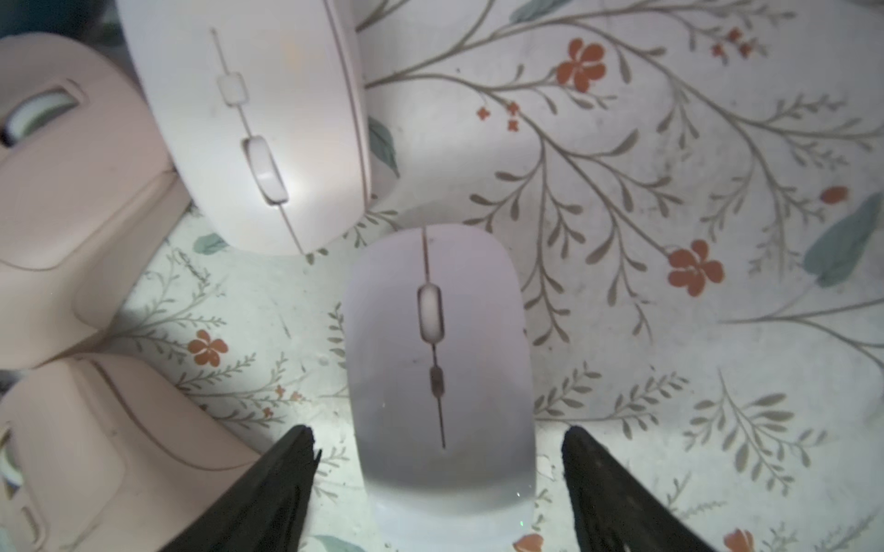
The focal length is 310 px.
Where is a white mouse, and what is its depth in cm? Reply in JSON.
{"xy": [250, 73], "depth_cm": 8.0}
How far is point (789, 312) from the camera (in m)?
0.110
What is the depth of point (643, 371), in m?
0.115
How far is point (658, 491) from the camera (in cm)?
12.0
